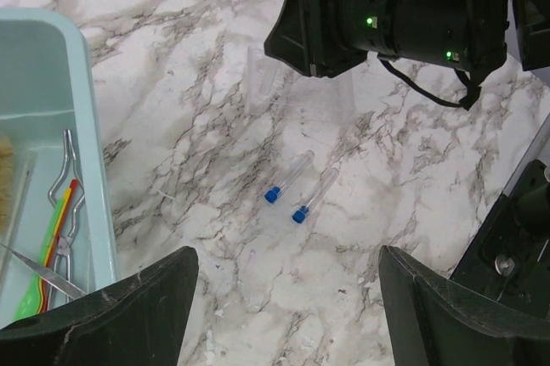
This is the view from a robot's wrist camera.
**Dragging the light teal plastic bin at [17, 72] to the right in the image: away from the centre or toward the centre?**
toward the centre

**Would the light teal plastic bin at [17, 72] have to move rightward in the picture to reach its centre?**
yes

